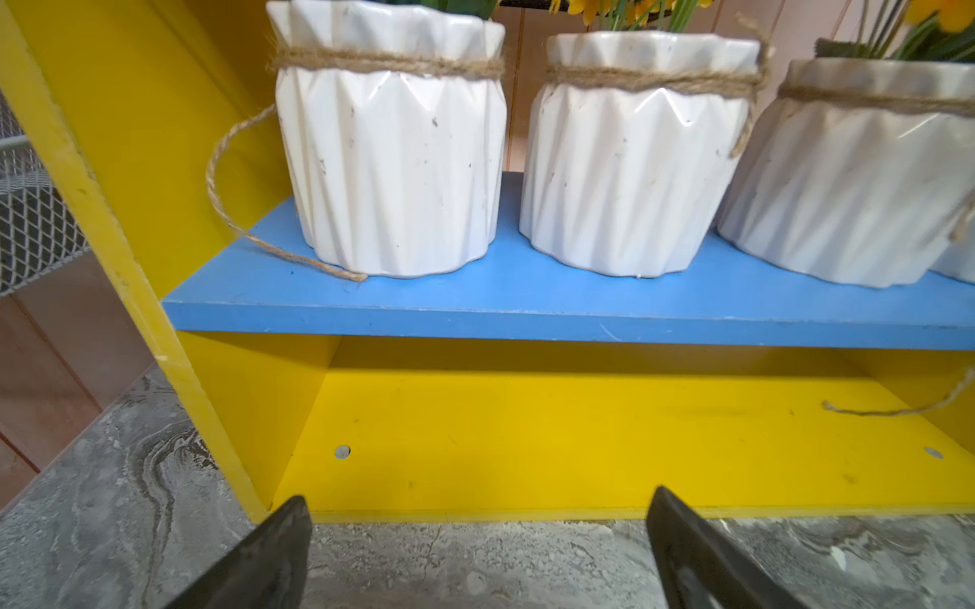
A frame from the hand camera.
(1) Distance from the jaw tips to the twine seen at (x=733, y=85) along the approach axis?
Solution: 6.8 cm
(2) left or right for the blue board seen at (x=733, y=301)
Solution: Right
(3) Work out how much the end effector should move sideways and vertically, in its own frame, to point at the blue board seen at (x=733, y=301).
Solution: 10.0 cm right; 3.1 cm up
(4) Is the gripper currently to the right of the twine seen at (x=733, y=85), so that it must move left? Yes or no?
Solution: No
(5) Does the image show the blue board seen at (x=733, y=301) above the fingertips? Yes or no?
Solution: Yes
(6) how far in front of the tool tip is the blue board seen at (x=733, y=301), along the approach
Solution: 5.9 cm
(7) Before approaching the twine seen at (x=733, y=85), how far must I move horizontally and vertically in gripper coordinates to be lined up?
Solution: 8.3 cm right; 10.0 cm up
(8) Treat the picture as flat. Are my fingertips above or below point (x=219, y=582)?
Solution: Above
